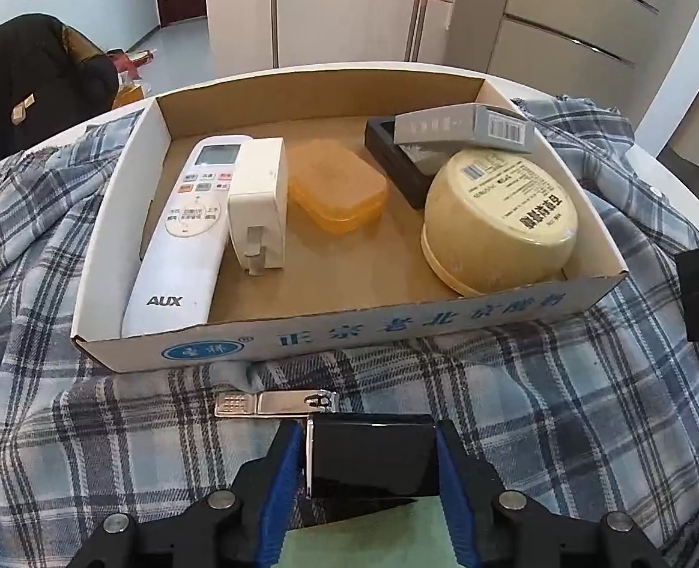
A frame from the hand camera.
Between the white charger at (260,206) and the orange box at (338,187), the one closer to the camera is the white charger.
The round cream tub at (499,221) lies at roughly 14 centimetres from the camera.
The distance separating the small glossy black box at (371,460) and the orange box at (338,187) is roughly 13 centimetres.
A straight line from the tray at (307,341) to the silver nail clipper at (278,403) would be 3 centimetres long.
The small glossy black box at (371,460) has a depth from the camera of 10 centimetres.
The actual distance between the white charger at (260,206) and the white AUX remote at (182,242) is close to 5 centimetres.
